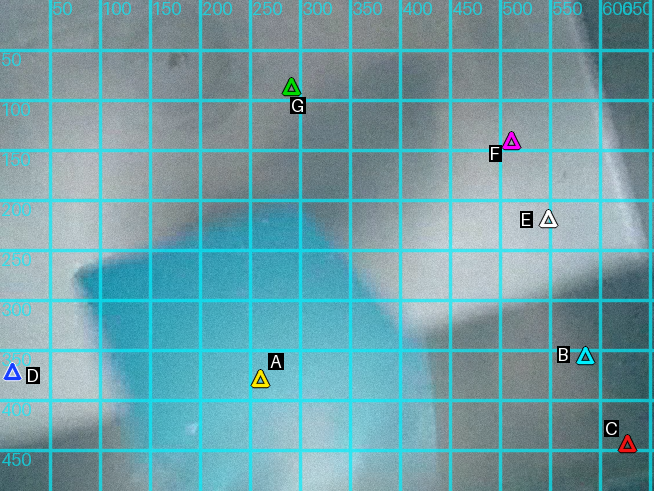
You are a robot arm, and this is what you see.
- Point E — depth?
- 15.5 cm
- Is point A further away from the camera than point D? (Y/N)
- N
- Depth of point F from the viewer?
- 15.4 cm
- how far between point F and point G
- 3.8 cm
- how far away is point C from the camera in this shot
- 15.8 cm
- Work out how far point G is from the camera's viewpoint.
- 15.3 cm
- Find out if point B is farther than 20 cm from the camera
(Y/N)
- N
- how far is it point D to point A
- 6.6 cm
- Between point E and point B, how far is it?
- 2.4 cm
